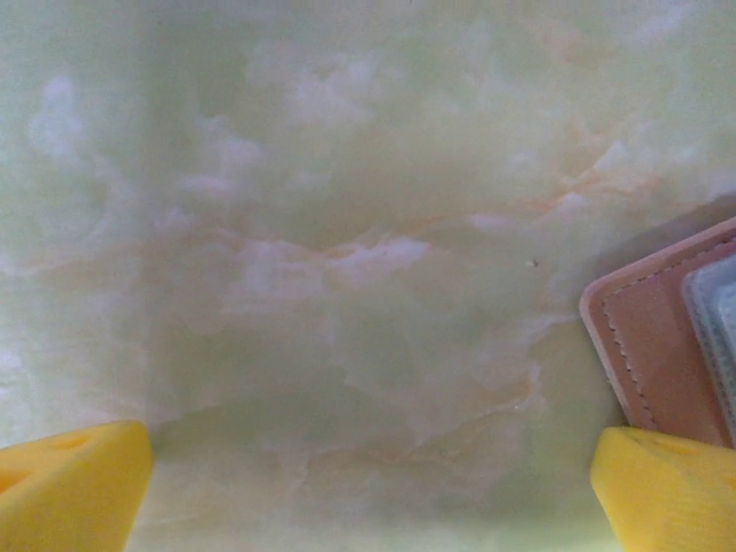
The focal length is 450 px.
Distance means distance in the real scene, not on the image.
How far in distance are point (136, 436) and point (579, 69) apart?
0.107 meters

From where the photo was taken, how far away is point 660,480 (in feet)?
0.238

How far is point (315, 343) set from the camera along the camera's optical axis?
8.9 cm

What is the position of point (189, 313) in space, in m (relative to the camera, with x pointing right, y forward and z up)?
(-0.035, 0.089, -0.007)

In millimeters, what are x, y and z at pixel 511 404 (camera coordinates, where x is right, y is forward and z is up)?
(29, 91, -26)

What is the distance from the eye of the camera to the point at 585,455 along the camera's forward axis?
0.093 m

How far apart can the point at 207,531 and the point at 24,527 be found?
0.148ft

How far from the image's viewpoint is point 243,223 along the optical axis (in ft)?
0.278

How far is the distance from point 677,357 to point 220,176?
94 mm

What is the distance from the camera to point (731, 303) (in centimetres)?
8.0

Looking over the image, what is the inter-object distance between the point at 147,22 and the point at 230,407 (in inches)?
2.90

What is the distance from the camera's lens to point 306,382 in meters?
0.091

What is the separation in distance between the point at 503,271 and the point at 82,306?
3.27 inches

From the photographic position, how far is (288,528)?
0.326ft

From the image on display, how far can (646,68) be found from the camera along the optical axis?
0.076 m

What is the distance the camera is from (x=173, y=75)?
8.0 cm

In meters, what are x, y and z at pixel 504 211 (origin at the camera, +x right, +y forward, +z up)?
(0.025, 0.083, 0.012)

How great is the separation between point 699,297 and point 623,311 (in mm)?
13

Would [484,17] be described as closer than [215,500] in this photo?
Yes
